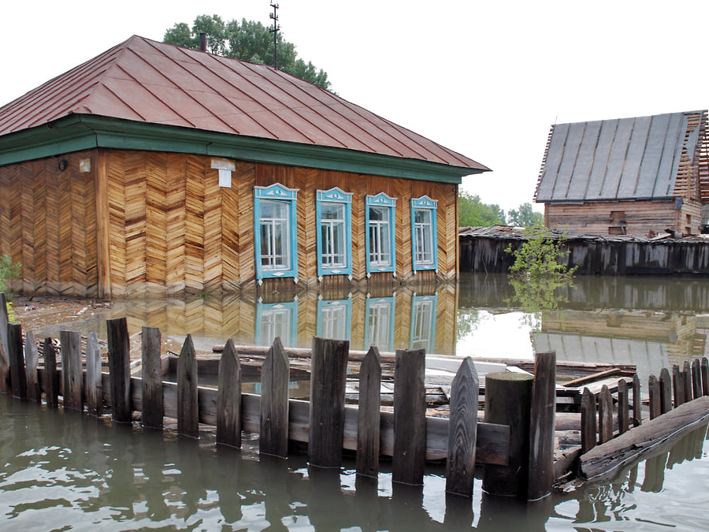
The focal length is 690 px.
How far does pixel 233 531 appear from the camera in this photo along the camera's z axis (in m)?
3.48

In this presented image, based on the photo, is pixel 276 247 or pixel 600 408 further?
pixel 276 247

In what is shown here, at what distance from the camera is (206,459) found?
444 centimetres

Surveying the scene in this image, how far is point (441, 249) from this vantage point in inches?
787

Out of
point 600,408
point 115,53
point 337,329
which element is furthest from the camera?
point 115,53

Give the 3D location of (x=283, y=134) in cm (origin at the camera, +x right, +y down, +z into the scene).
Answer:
(-158, -291, 1519)

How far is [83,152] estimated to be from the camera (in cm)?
1268

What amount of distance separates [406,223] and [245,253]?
543cm

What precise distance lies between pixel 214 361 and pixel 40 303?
693 cm

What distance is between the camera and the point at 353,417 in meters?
4.17

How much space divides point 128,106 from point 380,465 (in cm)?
1059

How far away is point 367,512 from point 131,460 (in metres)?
1.67

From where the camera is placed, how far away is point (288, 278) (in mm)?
15715

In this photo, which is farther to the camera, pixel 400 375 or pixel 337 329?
pixel 337 329

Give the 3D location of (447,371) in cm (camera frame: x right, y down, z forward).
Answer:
(80, 91, 596)

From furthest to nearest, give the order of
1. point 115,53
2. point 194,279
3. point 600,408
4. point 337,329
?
1. point 115,53
2. point 194,279
3. point 337,329
4. point 600,408

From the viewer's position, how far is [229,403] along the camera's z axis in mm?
4534

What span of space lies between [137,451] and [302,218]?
11692mm

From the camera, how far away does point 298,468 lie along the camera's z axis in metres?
4.26

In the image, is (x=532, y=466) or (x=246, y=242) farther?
(x=246, y=242)

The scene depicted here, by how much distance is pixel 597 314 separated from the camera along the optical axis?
43.7ft

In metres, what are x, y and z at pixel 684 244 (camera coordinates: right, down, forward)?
(11.21, -0.72, 23.71)

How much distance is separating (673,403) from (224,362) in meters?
3.51
